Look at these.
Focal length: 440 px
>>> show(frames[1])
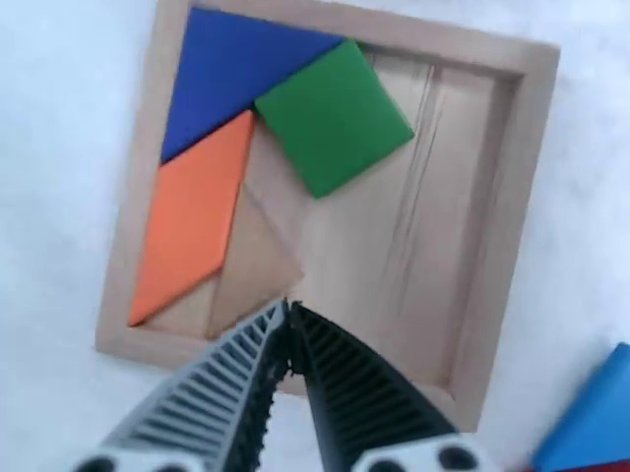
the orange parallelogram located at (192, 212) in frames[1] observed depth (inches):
6
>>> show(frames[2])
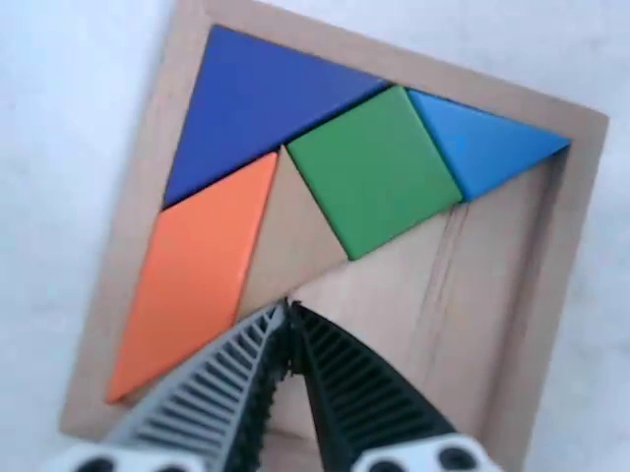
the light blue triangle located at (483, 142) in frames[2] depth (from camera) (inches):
5
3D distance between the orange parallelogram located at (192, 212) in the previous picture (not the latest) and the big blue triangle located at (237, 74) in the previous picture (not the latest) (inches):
2
